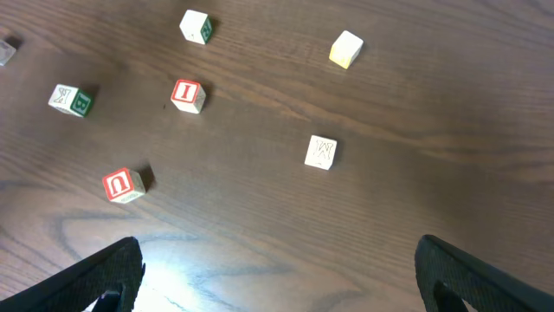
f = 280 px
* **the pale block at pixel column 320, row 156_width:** 3 cm
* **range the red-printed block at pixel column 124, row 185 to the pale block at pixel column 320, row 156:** 23 cm
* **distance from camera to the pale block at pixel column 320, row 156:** 32 cm
